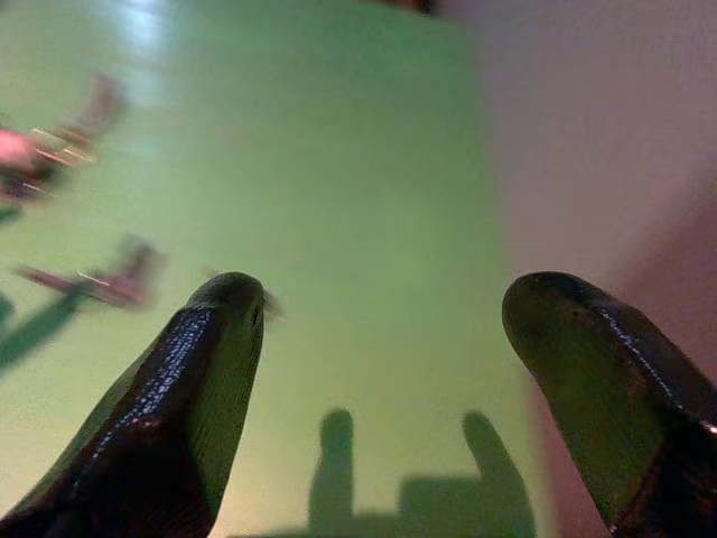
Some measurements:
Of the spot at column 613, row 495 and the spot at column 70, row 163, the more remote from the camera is the spot at column 70, row 163.
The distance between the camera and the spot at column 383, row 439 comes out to 0.235 m.
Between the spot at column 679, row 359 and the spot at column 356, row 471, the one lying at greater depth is the spot at column 356, row 471.
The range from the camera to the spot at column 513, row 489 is 0.228 m.
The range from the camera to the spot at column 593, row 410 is 0.076 m.
